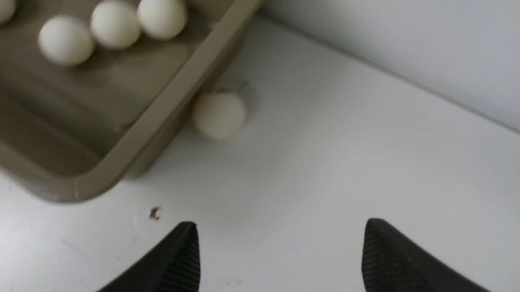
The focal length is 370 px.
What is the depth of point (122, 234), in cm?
27.1
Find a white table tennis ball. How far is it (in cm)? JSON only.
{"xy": [161, 13], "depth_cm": 30.9}
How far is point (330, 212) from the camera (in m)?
0.274
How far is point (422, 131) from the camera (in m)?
0.297
